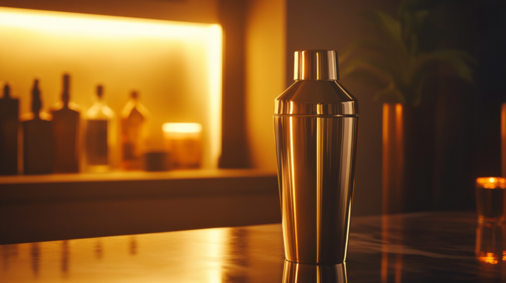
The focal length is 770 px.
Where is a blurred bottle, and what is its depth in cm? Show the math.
Pixel: (66, 132)
Edge pixels: (66, 74), (66, 172)
Size in the image = 172 - 74 = 98 px
Physical size ≈ 28.9 cm
Depth = focal length × physical size / size in the image = 770 × 28.9 / 98 = 227.1 cm
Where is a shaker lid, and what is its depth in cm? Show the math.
Pixel: (316, 88)
Edge pixels: (294, 73), (357, 115)
Size in the image = √((357 - 294)² + (115 - 73)²) = 76 px
Physical size ≈ 7.9 cm
Depth = focal length × physical size / size in the image = 770 × 7.9 / 76 = 80.0 cm
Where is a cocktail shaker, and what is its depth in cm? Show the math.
Pixel: (315, 160)
Edge pixels: (315, 50), (317, 264)
Size in the image = √((317 - 315)² + (264 - 50)²) = 214 px
Physical size ≈ 22.1 cm
Depth = focal length × physical size / size in the image = 770 × 22.1 / 214 = 79.5 cm
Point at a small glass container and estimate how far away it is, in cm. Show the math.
Pixel: (183, 144)
Edge pixels: (178, 122), (189, 168)
Size in the image = √((189 - 178)² + (168 - 122)²) = 47 px
Physical size ≈ 15.5 cm
Depth = focal length × physical size / size in the image = 770 × 15.5 / 47 = 253.9 cm
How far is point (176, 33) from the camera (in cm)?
265.1
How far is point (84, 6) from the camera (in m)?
2.283
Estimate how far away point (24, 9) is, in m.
2.202
